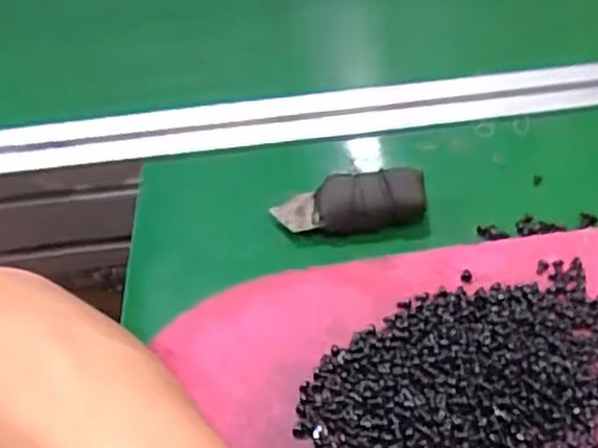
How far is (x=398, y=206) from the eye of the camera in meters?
0.348

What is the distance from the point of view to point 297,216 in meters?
0.367

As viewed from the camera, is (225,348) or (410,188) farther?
(410,188)

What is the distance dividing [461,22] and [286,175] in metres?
0.806

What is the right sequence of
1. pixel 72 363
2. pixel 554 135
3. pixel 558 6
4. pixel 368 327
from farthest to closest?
pixel 558 6
pixel 554 135
pixel 368 327
pixel 72 363

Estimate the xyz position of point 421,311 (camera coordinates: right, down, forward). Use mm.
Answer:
(50, 36, 302)

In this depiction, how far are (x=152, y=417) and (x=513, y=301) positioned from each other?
15.2 cm

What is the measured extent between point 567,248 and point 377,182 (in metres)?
0.094

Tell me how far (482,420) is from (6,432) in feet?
0.524

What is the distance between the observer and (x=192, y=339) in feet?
1.035

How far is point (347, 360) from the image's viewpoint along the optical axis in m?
0.291

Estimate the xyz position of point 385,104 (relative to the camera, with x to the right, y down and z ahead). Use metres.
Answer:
(0.050, -0.068, 0.435)

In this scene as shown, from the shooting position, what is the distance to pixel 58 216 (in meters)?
0.458

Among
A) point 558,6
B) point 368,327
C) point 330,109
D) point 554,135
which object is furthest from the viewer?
point 558,6

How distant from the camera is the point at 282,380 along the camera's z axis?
0.954ft

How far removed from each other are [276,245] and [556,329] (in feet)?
0.463

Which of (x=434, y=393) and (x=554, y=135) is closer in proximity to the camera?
(x=434, y=393)

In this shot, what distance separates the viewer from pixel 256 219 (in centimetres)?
37.1

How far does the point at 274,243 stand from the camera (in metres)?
0.365

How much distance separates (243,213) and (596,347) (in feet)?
0.590

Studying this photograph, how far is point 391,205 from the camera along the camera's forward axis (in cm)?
34.8

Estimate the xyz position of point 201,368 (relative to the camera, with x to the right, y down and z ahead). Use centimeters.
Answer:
(-3.9, 5.9, 30.3)

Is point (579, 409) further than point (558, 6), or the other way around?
point (558, 6)
